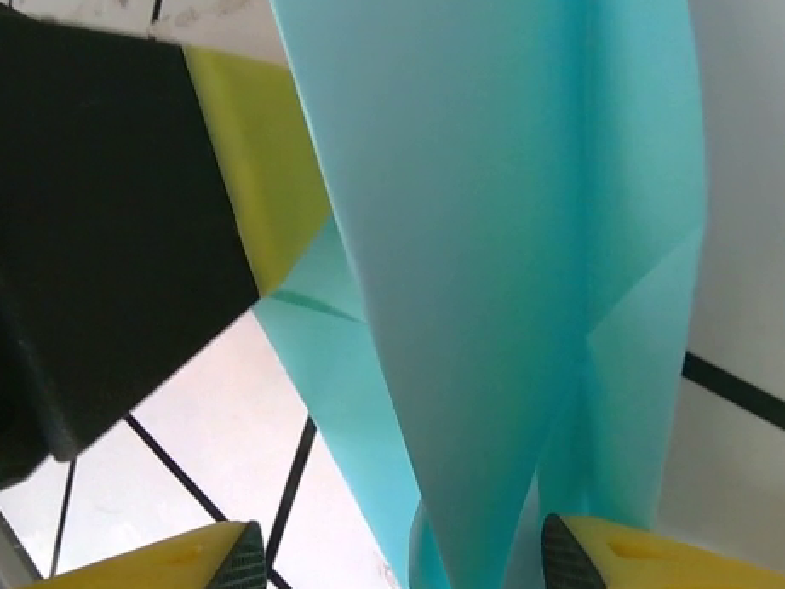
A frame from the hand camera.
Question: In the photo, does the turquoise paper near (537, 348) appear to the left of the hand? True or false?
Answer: False

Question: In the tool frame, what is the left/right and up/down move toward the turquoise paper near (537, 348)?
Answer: 2.0 cm to the right, 2.2 cm up

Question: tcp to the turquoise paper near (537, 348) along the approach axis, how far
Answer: Approximately 1.9 cm

